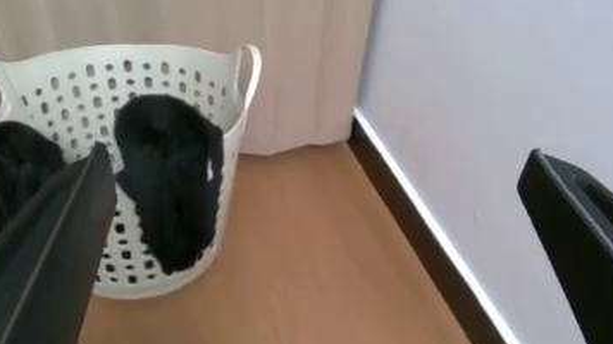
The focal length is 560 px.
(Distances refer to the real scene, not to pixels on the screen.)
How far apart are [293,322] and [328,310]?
0.07m

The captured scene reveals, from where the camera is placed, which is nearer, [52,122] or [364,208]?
[52,122]

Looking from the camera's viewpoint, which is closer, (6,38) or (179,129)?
(179,129)

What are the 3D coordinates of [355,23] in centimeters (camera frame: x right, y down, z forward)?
(9.5, -28.6, 110.7)

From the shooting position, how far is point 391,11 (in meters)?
1.06

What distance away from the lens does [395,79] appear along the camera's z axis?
109.7 centimetres

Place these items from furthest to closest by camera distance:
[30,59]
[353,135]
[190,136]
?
1. [353,135]
2. [30,59]
3. [190,136]

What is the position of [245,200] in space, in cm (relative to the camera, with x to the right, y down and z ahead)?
(-12.7, 6.1, 118.1)

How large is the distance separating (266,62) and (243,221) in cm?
31.6

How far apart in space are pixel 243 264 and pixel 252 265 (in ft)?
0.06

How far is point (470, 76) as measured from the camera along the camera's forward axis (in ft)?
2.87

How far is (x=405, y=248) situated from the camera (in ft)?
3.68

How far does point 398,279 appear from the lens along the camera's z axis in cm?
106.1

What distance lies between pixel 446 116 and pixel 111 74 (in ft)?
1.98

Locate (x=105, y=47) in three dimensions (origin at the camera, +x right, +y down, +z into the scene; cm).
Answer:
(-35.7, -22.2, 100.1)

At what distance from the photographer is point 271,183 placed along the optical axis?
1232 millimetres

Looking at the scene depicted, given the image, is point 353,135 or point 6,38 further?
point 353,135

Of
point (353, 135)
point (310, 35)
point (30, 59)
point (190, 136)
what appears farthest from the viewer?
point (353, 135)

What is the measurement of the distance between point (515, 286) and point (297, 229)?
438 mm

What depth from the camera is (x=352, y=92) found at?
1219 mm

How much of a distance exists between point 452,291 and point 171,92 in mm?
628

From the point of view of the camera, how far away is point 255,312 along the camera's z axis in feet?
3.20

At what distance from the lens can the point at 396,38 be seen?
1.06 meters
